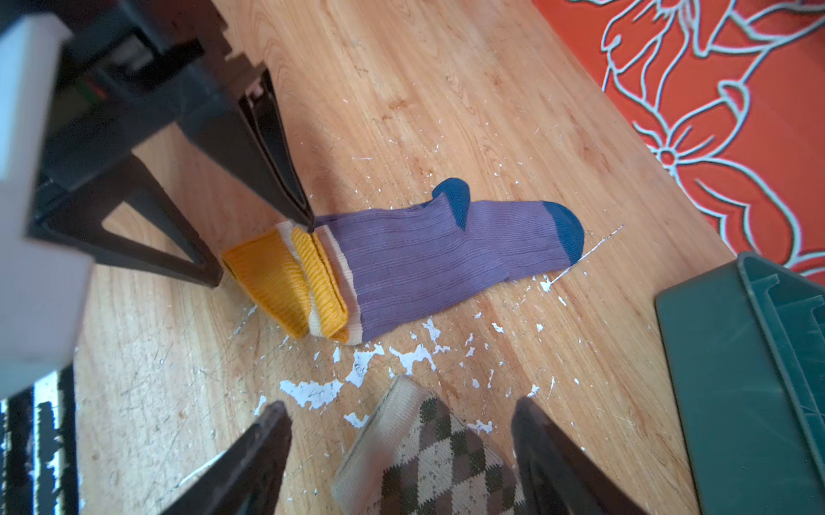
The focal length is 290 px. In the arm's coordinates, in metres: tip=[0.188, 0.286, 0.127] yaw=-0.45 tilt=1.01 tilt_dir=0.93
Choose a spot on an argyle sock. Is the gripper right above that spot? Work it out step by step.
Argyle sock: at (428, 464)
Going straight down, the gripper lands at: (350, 419)
Gap right in the picture ≈ 0.049 m
Gap up in the picture ≈ -0.024 m
Picture right, in the arm's axes = (cos(yaw), sin(yaw)) = (cos(-0.45), sin(-0.45)) = (0.900, -0.435)
Picture up, in the arm's axes = (-sin(yaw), cos(yaw)) = (0.435, 0.900)
Move = gap right × picture right + gap up × picture up = 0.049 × (0.900, -0.435) + (-0.024) × (0.435, 0.900) = (0.034, -0.043) m
Goal = tip + move = (0.188, 0.286) + (0.034, -0.043) = (0.222, 0.243) m
Length of the move = √(0.034² + (-0.043)²) = 0.055 m
Lined up (within 0.02 m)? 0.055 ≥ 0.02, so no
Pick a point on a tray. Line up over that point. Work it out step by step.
Tray: at (735, 378)
Going straight down, the gripper lands at: (350, 419)
Gap right in the picture ≈ 0.302 m
Gap up in the picture ≈ 0.024 m
Picture right, in the arm's axes = (cos(yaw), sin(yaw)) = (cos(-0.45), sin(-0.45)) = (0.900, -0.435)
Picture up, in the arm's axes = (-sin(yaw), cos(yaw)) = (0.435, 0.900)
Move = gap right × picture right + gap up × picture up = 0.302 × (0.900, -0.435) + 0.024 × (0.435, 0.900) = (0.282, -0.110) m
Goal = tip + move = (0.188, 0.286) + (0.282, -0.110) = (0.470, 0.176) m
Length of the move = √(0.282² + (-0.110)²) = 0.303 m
Already lined up (within 0.02 m)? 0.303 ≥ 0.02, so no
